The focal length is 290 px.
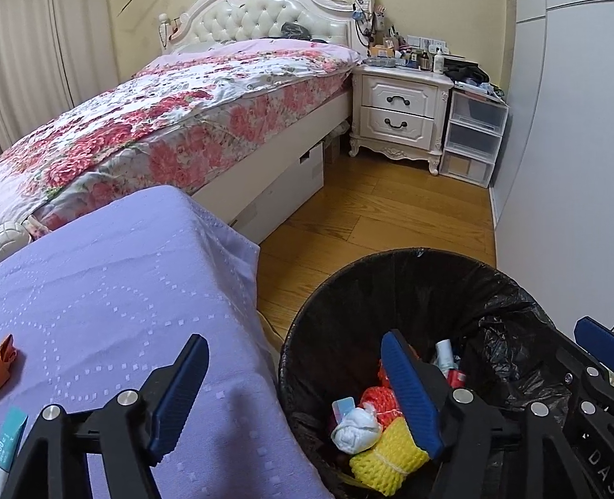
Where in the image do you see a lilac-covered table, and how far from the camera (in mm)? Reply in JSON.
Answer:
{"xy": [110, 287], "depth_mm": 175}

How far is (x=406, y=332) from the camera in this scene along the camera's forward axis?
1.046 ft

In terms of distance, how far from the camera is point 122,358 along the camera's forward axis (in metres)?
0.135

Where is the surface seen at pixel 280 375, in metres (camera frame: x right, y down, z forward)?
(-0.019, 0.093, 0.200)

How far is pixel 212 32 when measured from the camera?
5.735ft

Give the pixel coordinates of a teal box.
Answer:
(5, 458)

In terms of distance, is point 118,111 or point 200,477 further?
point 118,111

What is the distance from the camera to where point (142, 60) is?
2190 mm

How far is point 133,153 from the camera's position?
48.7cm

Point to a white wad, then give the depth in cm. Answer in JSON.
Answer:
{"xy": [357, 429], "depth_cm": 21.1}

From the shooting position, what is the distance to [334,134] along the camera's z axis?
1.443 meters

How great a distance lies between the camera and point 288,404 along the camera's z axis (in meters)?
0.183

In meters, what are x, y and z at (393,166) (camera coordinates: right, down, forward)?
(0.506, -0.482, 1.596)

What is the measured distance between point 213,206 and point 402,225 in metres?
0.795

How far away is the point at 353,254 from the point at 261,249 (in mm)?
353

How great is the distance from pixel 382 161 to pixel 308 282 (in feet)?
3.290

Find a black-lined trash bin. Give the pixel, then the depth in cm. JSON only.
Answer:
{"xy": [504, 296], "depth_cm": 26.2}

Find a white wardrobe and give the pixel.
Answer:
(584, 135)

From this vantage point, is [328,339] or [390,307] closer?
[328,339]

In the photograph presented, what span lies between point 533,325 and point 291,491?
0.910 ft

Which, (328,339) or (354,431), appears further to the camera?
(328,339)

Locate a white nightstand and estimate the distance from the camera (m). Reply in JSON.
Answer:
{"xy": [400, 111], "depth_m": 1.373}

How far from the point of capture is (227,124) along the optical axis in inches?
28.01
